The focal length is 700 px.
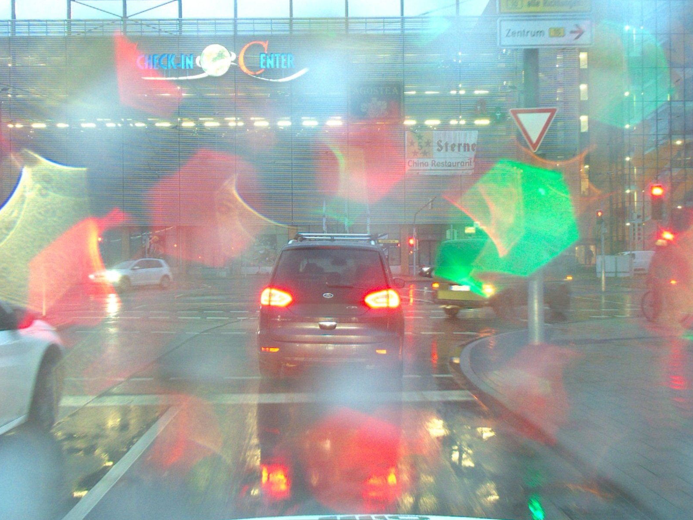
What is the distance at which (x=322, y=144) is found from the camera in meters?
66.8

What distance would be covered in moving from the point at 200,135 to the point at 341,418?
61.8 metres

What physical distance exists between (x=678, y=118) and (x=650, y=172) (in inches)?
37.3

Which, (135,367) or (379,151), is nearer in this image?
(135,367)

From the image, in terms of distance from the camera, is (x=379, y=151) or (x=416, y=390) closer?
(x=416, y=390)

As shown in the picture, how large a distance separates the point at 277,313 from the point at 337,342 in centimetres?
76

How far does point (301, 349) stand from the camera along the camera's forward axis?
8.03 metres

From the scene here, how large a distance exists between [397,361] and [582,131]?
20.8 feet

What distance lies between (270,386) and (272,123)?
60554 mm

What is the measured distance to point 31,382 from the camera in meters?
5.26

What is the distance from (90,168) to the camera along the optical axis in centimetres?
6685

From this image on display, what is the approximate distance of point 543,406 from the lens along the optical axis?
279 inches

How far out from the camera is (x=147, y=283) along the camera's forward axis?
33046 mm

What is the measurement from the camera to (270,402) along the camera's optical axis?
7814 mm

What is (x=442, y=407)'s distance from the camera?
782cm

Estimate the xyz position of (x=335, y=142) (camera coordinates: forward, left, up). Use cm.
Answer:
(6679, 106, 1071)

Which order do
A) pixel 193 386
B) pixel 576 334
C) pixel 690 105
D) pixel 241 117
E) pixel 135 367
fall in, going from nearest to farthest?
pixel 193 386 → pixel 135 367 → pixel 690 105 → pixel 576 334 → pixel 241 117

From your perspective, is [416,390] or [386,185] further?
[386,185]

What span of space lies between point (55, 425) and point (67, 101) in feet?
220

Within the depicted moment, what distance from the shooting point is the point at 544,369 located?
9449mm

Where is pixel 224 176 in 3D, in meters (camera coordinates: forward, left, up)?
(66.70, 11.61, 7.63)

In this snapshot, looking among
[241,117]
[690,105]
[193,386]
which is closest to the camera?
[193,386]

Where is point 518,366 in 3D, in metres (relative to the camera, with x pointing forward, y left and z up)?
(9.86, -2.41, -1.43)
